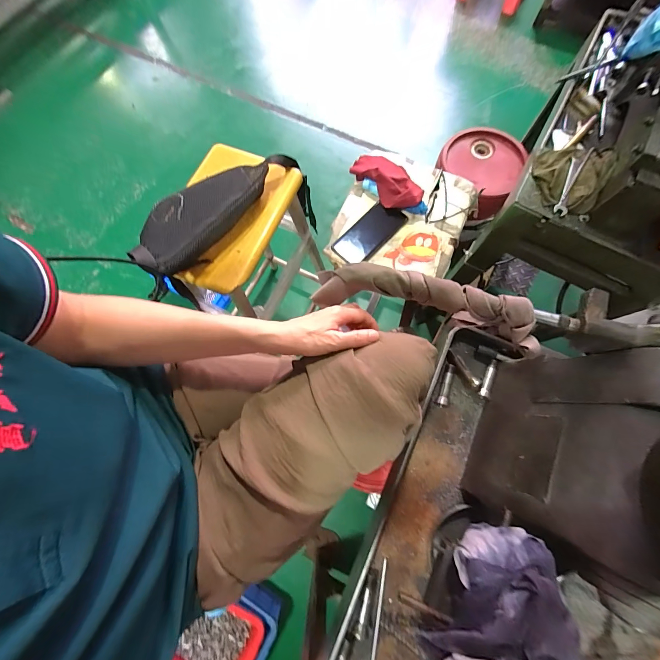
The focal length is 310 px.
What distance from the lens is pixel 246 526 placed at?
1.025ft

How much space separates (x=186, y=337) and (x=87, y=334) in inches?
3.33

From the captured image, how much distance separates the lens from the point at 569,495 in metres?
0.318

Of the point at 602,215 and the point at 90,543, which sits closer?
the point at 90,543

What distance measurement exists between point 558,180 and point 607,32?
0.554m

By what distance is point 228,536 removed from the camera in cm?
30.8

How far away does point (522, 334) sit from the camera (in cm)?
33.9

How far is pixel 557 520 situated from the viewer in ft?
1.046

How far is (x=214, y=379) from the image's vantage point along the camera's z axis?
38.1 cm

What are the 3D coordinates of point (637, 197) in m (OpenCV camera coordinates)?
(0.534, -0.229, 0.536)

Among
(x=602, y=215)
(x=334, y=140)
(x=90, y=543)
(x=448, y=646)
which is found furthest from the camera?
(x=334, y=140)

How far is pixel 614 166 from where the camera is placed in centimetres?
59.9

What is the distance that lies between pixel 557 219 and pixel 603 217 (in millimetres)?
73

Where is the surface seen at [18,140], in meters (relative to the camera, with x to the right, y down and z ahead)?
(-1.793, -1.091, 1.773)

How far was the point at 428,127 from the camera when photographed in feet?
6.823

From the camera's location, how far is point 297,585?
1.071 m

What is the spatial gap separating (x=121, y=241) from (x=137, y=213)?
171 millimetres

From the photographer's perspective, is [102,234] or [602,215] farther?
[102,234]

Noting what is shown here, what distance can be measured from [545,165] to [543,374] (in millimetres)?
474

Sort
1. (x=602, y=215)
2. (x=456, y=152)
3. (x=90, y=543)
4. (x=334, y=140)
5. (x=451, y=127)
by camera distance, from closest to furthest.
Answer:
(x=90, y=543) < (x=602, y=215) < (x=456, y=152) < (x=334, y=140) < (x=451, y=127)

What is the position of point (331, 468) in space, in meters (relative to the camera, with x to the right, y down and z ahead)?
(0.002, 0.141, 0.315)

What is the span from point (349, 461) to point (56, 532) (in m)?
0.230
